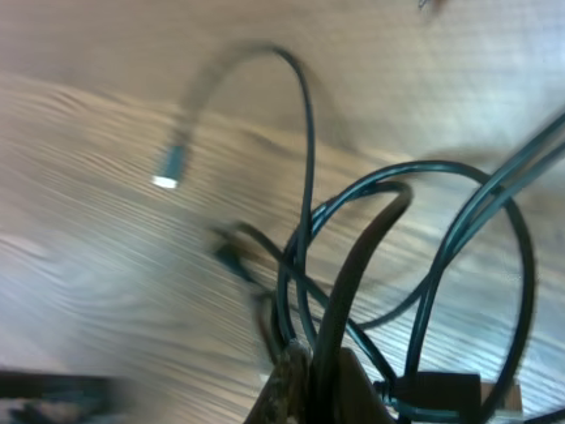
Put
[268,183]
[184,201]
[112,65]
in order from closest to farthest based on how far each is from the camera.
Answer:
[268,183], [184,201], [112,65]

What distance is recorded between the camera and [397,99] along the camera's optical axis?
0.22m

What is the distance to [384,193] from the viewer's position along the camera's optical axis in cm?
23.5

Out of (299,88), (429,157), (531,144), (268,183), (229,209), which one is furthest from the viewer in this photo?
(229,209)

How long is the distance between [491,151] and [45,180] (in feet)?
1.33

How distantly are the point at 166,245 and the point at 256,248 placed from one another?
9.0 cm

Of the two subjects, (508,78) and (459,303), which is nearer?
(508,78)

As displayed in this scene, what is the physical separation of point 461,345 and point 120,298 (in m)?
0.29

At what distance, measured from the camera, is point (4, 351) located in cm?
54.2

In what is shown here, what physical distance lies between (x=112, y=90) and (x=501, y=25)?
291mm

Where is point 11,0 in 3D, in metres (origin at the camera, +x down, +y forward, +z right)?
(-0.197, 0.421, -0.250)

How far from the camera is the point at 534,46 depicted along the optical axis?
181mm

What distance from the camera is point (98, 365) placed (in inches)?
16.93

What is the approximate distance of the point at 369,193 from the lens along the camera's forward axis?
239 mm

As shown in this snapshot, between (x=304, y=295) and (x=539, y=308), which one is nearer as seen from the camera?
(x=539, y=308)

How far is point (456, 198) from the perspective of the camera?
21.2 cm

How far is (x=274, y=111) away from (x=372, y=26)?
0.257 ft

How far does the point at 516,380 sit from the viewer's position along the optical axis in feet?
0.68

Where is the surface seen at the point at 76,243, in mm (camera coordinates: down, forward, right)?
(29, 418, -191)

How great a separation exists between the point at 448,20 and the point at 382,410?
0.648 ft

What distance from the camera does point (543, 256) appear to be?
0.627 ft

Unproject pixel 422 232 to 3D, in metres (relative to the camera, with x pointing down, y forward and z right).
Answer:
(0.011, 0.225, 0.076)

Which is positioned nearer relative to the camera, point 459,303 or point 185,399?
point 459,303
